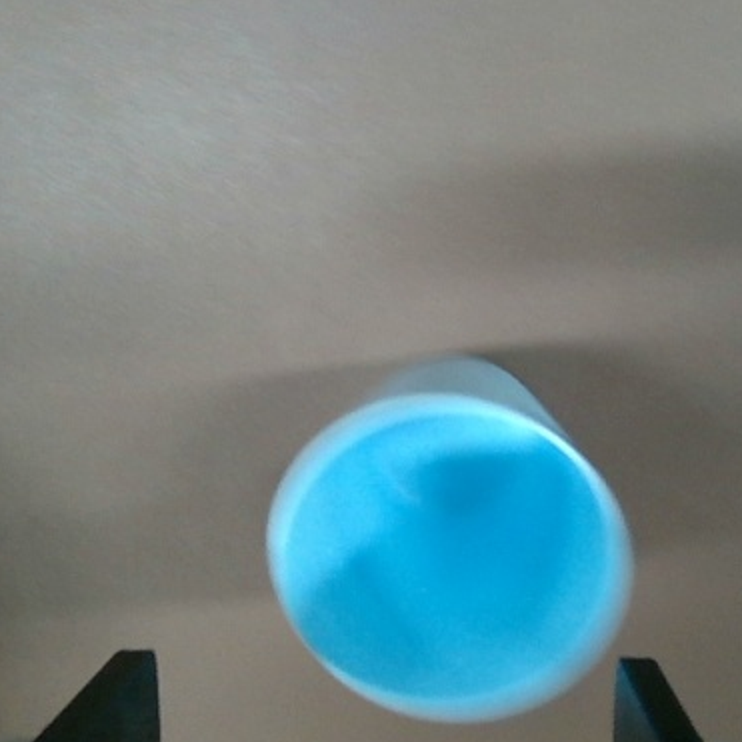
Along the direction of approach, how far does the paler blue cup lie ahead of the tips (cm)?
around 7.8 cm
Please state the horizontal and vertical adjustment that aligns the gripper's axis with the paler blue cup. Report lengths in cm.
right 1.5 cm; up 1.2 cm
